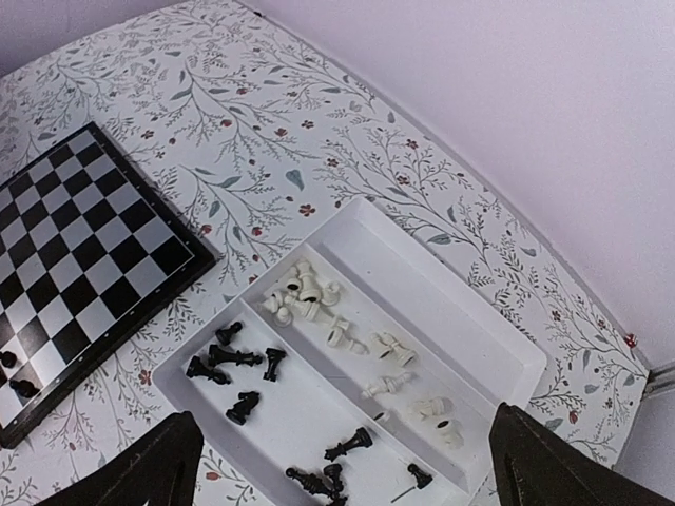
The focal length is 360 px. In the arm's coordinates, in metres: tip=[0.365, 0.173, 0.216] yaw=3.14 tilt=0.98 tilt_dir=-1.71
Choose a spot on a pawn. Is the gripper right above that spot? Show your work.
Pawn: pixel (197, 369)
Where the gripper would land: (293, 438)
Error right in the image ≈ -0.081 m
Error up in the image ≈ 0.052 m
Image right, in the arm's axes = (cos(yaw), sin(yaw)) = (cos(3.14), sin(3.14)) = (-1.000, 0.002)
Image up, in the arm's axes = (-sin(yaw), cos(yaw)) = (-0.002, -1.000)
Move = error right · image right + error up · image up = -0.081 · (-1.000, 0.002) + 0.052 · (-0.002, -1.000) = (0.081, -0.052) m
Target = tip + move = (0.365, 0.173) + (0.081, -0.052) = (0.446, 0.121) m
Length of the move = √(0.081² + (-0.052)²) = 0.096 m
Lined up (within 0.02 m)? 0.096 ≥ 0.02, so no
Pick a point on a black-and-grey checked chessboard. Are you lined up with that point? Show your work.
Black-and-grey checked chessboard: pixel (97, 253)
Where the gripper would land: (293, 438)
Error right in the image ≈ -0.201 m
Error up in the image ≈ 0.149 m
Image right, in the arm's axes = (cos(yaw), sin(yaw)) = (cos(3.14), sin(3.14)) = (-1.000, 0.002)
Image up, in the arm's axes = (-sin(yaw), cos(yaw)) = (-0.002, -1.000)
Move = error right · image right + error up · image up = -0.201 · (-1.000, 0.002) + 0.149 · (-0.002, -1.000) = (0.201, -0.149) m
Target = tip + move = (0.365, 0.173) + (0.201, -0.149) = (0.566, 0.024) m
Length of the move = √(0.201² + (-0.149)²) = 0.250 m
Lined up (within 0.02 m)? 0.250 ≥ 0.02, so no
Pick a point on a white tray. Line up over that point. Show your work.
White tray: pixel (477, 363)
Where the gripper would land: (293, 438)
Error right in the image ≈ 0.182 m
Error up in the image ≈ 0.065 m
Image right, in the arm's axes = (cos(yaw), sin(yaw)) = (cos(3.14), sin(3.14)) = (-1.000, 0.002)
Image up, in the arm's axes = (-sin(yaw), cos(yaw)) = (-0.002, -1.000)
Move = error right · image right + error up · image up = 0.182 · (-1.000, 0.002) + 0.065 · (-0.002, -1.000) = (-0.182, -0.065) m
Target = tip + move = (0.365, 0.173) + (-0.182, -0.065) = (0.183, 0.108) m
Length of the move = √((-0.182)² + (-0.065)²) = 0.193 m
Lined up before moving (within 0.02 m)? 0.193 ≥ 0.02, so no
